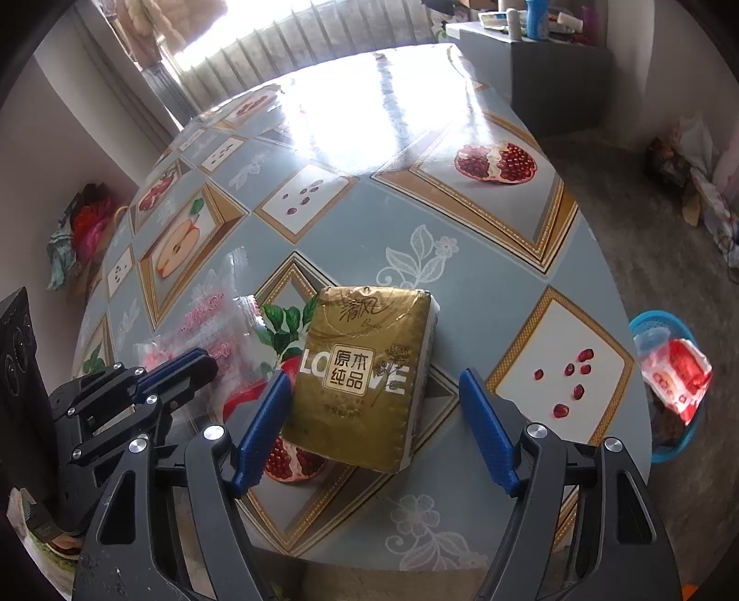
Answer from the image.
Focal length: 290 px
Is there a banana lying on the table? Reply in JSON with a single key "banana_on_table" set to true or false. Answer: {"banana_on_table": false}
How far back from the lens is the gold-wrapped rectangular tissue pack at (364, 375) (cm)? Answer: 10.7 centimeters from the camera.
What's the distance to point (608, 366) from the camera position (cm)? Answer: Depth: 10.7 centimeters.
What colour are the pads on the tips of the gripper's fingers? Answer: Blue
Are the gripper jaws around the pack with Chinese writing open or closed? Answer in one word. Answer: Open
